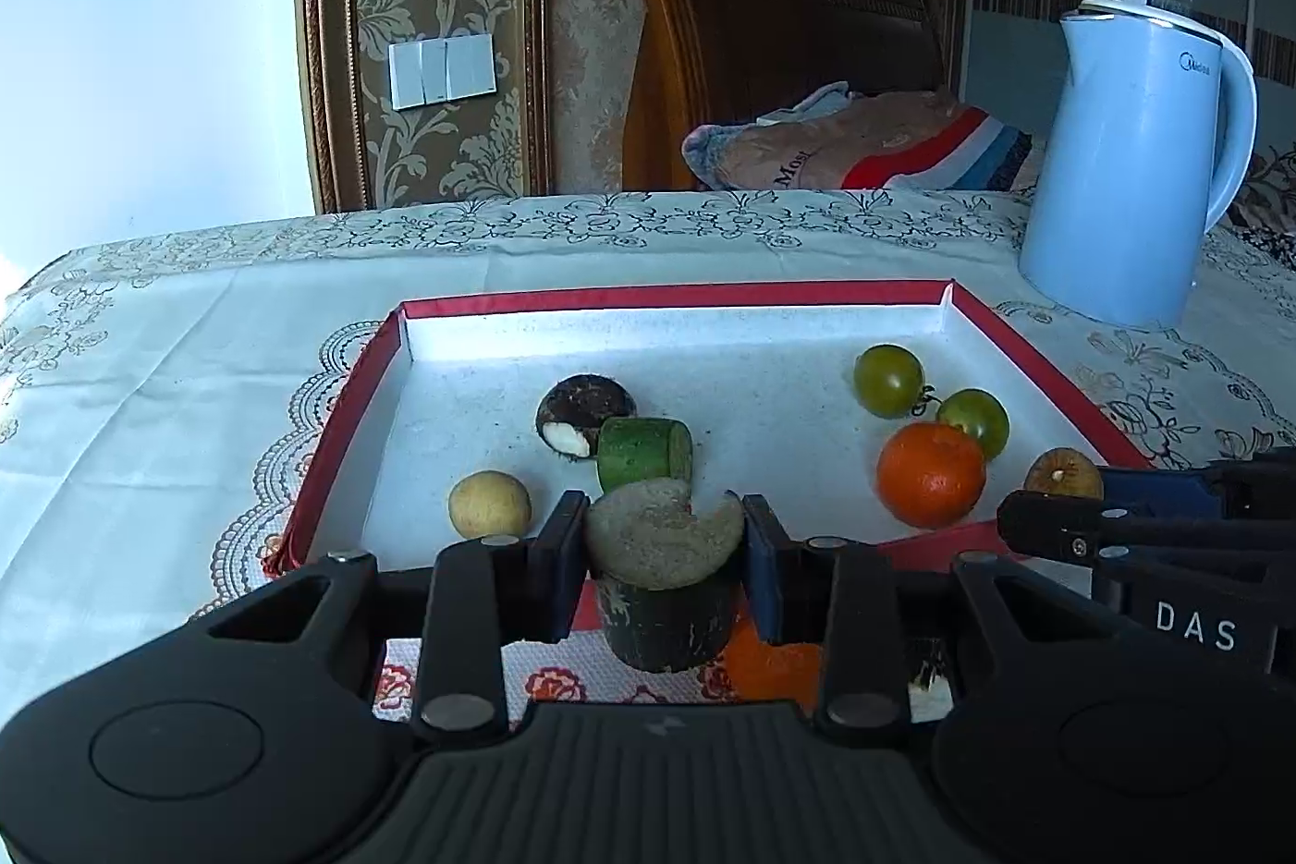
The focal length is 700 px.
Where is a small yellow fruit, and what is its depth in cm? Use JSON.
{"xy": [487, 505], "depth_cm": 23.0}
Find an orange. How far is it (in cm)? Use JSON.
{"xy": [929, 471], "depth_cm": 24.1}
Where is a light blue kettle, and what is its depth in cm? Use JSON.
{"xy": [1130, 192], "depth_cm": 40.1}
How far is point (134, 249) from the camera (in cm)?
52.4
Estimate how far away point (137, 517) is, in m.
0.232
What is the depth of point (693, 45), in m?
1.184
